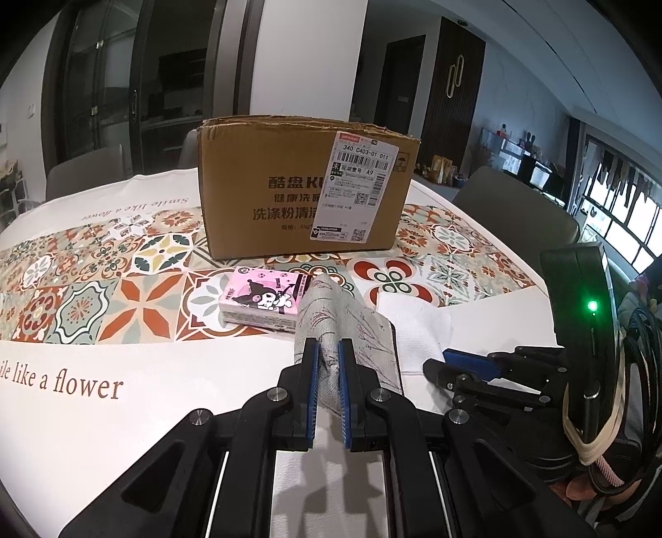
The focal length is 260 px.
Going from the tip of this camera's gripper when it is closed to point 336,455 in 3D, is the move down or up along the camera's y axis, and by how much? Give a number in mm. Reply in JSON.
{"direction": "down", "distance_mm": 77}

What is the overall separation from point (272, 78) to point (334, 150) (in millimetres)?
1325

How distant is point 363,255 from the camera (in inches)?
12.62

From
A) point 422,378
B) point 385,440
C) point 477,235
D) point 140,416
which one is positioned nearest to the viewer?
point 385,440

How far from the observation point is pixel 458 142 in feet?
7.577

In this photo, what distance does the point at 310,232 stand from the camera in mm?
285

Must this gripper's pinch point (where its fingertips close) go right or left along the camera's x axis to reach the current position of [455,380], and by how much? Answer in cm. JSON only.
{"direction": "right", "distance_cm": 8.4}

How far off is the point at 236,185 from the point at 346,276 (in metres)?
0.152

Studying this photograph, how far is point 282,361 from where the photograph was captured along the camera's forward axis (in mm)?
190

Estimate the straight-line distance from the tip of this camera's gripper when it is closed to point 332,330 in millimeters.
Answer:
12

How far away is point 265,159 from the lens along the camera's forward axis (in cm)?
21.5

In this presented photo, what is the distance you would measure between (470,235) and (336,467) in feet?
1.519

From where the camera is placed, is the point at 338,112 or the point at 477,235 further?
the point at 338,112

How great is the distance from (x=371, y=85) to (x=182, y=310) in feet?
12.915

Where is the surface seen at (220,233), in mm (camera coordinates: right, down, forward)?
(-115, -52, 251)

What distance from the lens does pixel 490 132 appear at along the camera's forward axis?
2226mm

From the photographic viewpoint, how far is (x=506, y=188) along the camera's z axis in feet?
1.629

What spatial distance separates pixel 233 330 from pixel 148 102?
4.079m

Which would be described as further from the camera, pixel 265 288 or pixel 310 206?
pixel 310 206

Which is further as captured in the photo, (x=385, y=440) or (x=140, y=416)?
(x=140, y=416)

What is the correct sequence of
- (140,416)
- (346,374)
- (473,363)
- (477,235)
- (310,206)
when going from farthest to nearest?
(477,235) → (310,206) → (473,363) → (140,416) → (346,374)

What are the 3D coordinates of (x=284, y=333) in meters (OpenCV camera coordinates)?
(-0.037, 0.044, 0.211)

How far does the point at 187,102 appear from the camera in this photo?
2.451 m

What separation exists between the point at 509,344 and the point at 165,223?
502mm

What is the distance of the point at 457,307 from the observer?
26.5 centimetres

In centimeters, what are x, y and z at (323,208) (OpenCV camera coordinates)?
(-0.5, -7.9, 26.9)

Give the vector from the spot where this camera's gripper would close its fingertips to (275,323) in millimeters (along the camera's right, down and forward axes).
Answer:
(-42, -1, 71)
